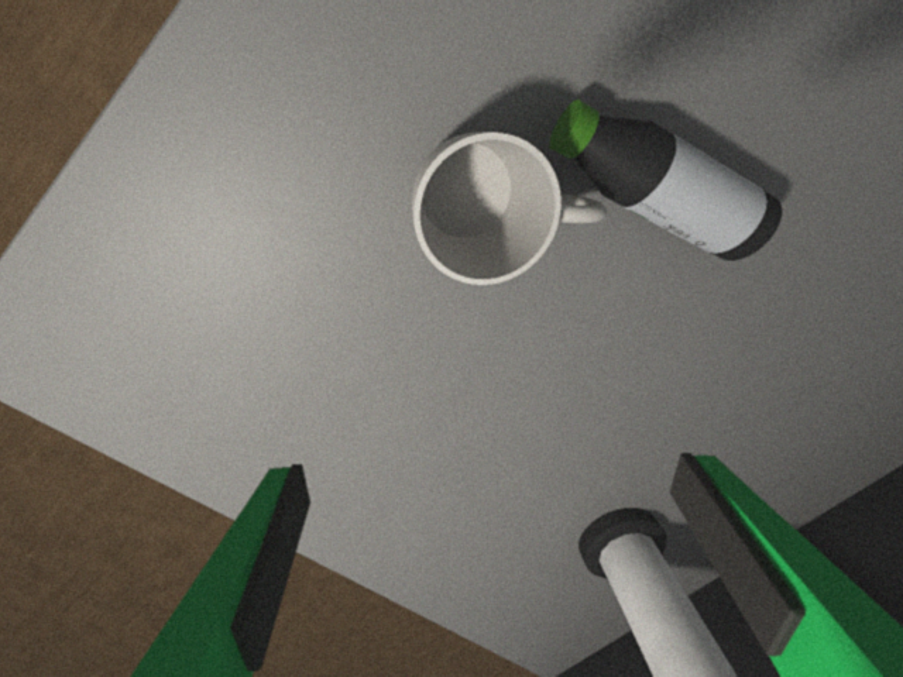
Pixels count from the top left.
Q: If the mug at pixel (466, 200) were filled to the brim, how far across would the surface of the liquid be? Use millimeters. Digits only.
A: 73
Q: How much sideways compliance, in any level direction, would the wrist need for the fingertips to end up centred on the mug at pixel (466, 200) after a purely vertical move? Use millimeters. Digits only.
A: 40
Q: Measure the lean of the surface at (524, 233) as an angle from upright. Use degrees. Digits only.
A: 4
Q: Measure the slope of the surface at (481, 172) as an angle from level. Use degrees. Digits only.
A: 0
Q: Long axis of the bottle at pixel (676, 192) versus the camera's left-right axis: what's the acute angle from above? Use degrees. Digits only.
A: 26
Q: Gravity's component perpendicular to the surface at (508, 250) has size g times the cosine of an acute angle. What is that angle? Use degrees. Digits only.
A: 86
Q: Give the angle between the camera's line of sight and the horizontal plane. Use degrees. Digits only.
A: 61
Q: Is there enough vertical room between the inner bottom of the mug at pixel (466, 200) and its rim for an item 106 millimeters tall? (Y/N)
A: N
